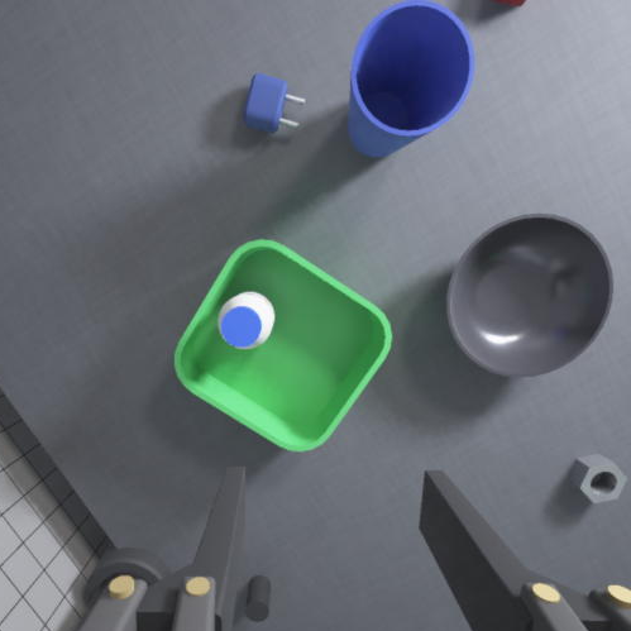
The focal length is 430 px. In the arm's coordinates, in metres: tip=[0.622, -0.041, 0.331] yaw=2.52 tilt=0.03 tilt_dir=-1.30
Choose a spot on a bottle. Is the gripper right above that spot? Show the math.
Bottle: pixel (247, 320)
Spot straight below the gripper: (305, 347)
Offset right in the image ~ -0.047 m
Offset up in the image ~ 0.035 m
Image right, in the arm's axes = (cos(yaw), sin(yaw)) = (cos(2.52), sin(2.52)) = (-0.813, 0.582)
Image up, in the arm's axes = (-sin(yaw), cos(yaw)) = (-0.582, -0.813)
Move = offset right * image right + offset up * image up = -0.047 * (-0.813, 0.582) + 0.035 * (-0.582, -0.813) = (0.018, -0.056) m
Goal = tip + move = (0.622, -0.041) + (0.018, -0.056) = (0.640, -0.097) m
Length of the move = sqrt(0.018**2 + (-0.056)**2) = 0.059 m
Lined up (within 0.02 m)? 0.059 >= 0.02, so no
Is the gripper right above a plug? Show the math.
Plug: pixel (267, 104)
Spot straight below the gripper: (305, 347)
Offset right in the image ~ -0.038 m
Offset up in the image ~ 0.206 m
Image right, in the arm's axes = (cos(yaw), sin(yaw)) = (cos(2.52), sin(2.52)) = (-0.813, 0.582)
Image up, in the arm's axes = (-sin(yaw), cos(yaw)) = (-0.582, -0.813)
Move = offset right * image right + offset up * image up = -0.038 * (-0.813, 0.582) + 0.206 * (-0.582, -0.813) = (-0.089, -0.190) m
Goal = tip + move = (0.622, -0.041) + (-0.089, -0.190) = (0.533, -0.231) m
Length of the move = sqrt((-0.089)**2 + (-0.190)**2) = 0.210 m
Lined up (within 0.02 m)? 0.210 >= 0.02, so no
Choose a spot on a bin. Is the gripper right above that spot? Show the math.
Bin: pixel (296, 354)
Spot straight below the gripper: (305, 347)
Offset right in the image ~ -0.008 m
Offset up in the image ~ -0.008 m
Image right, in the arm's axes = (cos(yaw), sin(yaw)) = (cos(2.52), sin(2.52)) = (-0.813, 0.582)
Image up, in the arm's axes = (-sin(yaw), cos(yaw)) = (-0.582, -0.813)
Move = offset right * image right + offset up * image up = -0.008 * (-0.813, 0.582) + (-0.008) * (-0.582, -0.813) = (0.011, 0.002) m
Goal = tip + move = (0.622, -0.041) + (0.011, 0.002) = (0.633, -0.039) m
Length of the move = sqrt(0.011**2 + 0.002**2) = 0.011 m
Lined up (within 0.02 m)? 0.011 < 0.02, so yes
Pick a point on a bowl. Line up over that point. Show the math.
Bowl: pixel (530, 295)
Spot straight below the gripper: (305, 347)
Offset right in the image ~ 0.205 m
Offset up in the image ~ 0.054 m
Image right, in the arm's axes = (cos(yaw), sin(yaw)) = (cos(2.52), sin(2.52)) = (-0.813, 0.582)
Image up, in the arm's axes = (-sin(yaw), cos(yaw)) = (-0.582, -0.813)
Move = offset right * image right + offset up * image up = 0.205 * (-0.813, 0.582) + 0.054 * (-0.582, -0.813) = (-0.198, 0.075) m
Goal = tip + move = (0.622, -0.041) + (-0.198, 0.075) = (0.424, 0.034) m
Length of the move = sqrt((-0.198)**2 + 0.075**2) = 0.212 m
Lined up already (within 0.02 m)? 0.212 >= 0.02, so no
